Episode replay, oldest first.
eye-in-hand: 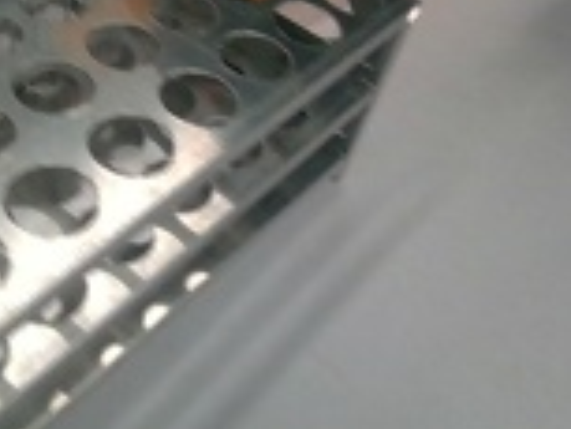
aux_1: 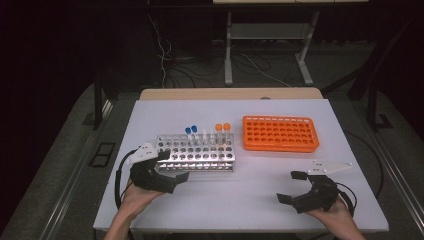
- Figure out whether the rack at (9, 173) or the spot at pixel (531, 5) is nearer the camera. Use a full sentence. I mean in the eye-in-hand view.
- Checking the spot at pixel (531, 5) against the rack at (9, 173), the one with less depth is the rack at (9, 173).
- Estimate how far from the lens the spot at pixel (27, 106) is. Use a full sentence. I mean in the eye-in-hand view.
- The spot at pixel (27, 106) is at a depth of 16.9 cm.
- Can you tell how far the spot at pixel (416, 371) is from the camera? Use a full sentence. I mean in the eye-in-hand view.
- The depth of the spot at pixel (416, 371) is 24.7 cm.
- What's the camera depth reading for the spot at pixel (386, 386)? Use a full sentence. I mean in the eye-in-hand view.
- The depth at the spot at pixel (386, 386) is 24.0 cm.
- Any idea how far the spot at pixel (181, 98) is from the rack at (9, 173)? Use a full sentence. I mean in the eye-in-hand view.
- Between the spot at pixel (181, 98) and the rack at (9, 173), the distance is 4.8 cm.
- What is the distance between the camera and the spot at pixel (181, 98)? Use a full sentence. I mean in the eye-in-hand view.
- The spot at pixel (181, 98) is at a depth of 18.7 cm.
